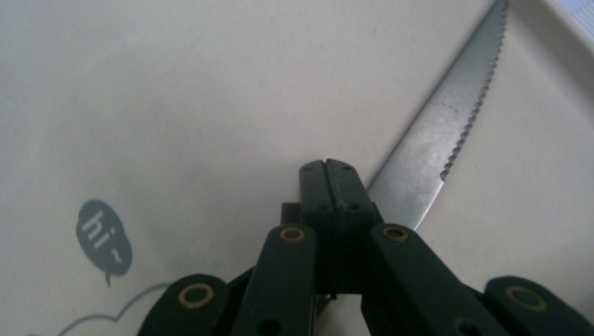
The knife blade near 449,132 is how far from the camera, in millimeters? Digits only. 111
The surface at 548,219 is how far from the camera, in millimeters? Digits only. 104
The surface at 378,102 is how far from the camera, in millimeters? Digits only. 114
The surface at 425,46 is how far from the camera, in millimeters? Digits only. 116
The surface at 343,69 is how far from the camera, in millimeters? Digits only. 117
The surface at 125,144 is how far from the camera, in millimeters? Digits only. 120
